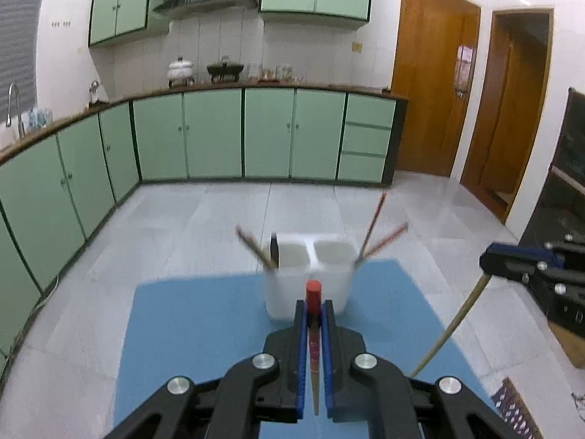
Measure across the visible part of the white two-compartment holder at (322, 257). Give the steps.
Physical span ≈ 13.4 cm
Edge pixels: (264, 277), (352, 277)
Apparent span = 352 - 264 = 88 px
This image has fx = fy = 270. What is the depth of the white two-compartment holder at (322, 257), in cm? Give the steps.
Distance = focal length × physical span / apparent span = 270 × 13.4 / 88 = 41.1 cm
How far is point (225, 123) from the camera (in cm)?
179.4
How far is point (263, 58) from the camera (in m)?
1.949
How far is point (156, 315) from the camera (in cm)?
42.2
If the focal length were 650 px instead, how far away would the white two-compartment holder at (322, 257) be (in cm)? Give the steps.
Distance = focal length × physical span / apparent span = 650 × 13.4 / 88 = 99.0 cm
